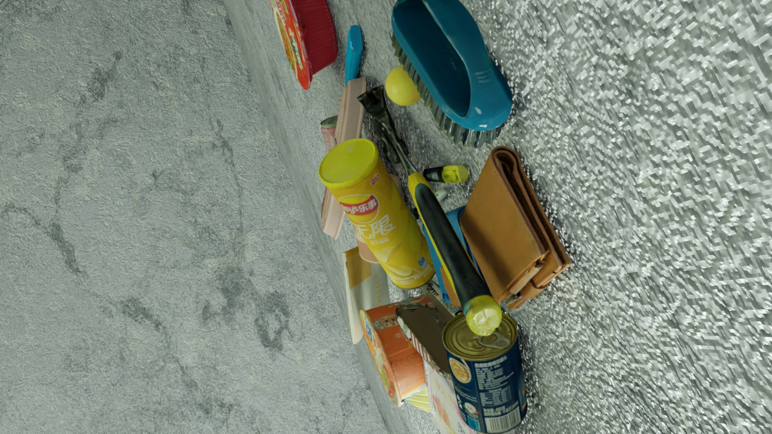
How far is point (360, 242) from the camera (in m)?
0.772
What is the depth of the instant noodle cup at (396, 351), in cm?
82.6
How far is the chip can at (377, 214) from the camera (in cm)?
67.4
